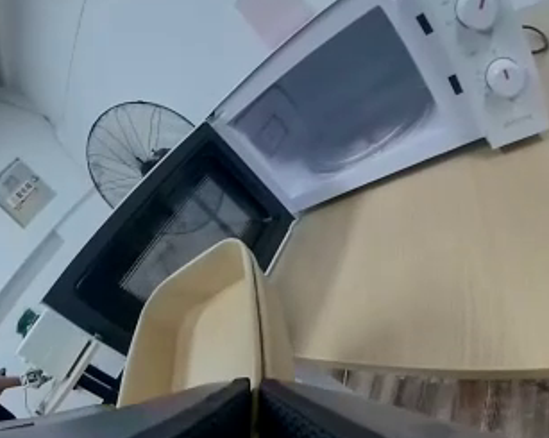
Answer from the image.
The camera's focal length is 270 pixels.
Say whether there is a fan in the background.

Yes

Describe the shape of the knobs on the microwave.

Round

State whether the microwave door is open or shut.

Open

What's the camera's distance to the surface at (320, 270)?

Approximately 40.2cm

